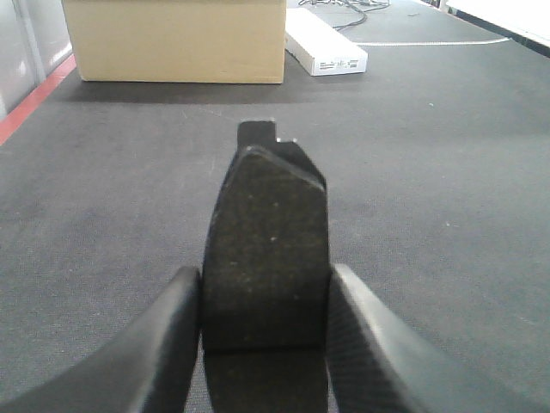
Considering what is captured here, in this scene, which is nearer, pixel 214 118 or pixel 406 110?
pixel 214 118

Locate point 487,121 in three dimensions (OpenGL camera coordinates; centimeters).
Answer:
(41.7, 12.3, -79.6)

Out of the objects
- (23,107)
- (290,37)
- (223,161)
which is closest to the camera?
(223,161)

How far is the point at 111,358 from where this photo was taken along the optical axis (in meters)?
0.073

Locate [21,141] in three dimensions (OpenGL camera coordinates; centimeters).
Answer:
(-39.0, 7.5, -68.9)

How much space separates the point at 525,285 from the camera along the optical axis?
17.44 inches

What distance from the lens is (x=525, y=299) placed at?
425mm

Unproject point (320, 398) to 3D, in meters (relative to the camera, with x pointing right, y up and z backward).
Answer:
(0.017, -0.064, -0.130)

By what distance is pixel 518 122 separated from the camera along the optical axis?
0.794 metres

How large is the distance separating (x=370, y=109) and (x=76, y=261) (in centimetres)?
60.9

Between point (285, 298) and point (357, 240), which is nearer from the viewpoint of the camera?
point (285, 298)

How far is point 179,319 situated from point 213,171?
571mm

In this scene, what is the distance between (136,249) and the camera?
1.631ft

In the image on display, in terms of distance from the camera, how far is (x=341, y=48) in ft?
3.371

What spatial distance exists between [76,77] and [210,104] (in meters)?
0.389

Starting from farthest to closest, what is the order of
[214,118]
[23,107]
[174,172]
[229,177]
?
[23,107]
[214,118]
[174,172]
[229,177]

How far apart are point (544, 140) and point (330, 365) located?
786 millimetres

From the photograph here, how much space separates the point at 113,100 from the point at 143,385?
0.858 meters

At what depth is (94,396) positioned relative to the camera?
0.060 m

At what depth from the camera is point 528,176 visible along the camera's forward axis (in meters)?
0.627

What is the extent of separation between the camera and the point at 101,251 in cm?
44.8

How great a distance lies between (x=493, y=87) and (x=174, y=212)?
0.788m

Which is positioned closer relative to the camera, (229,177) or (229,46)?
(229,177)
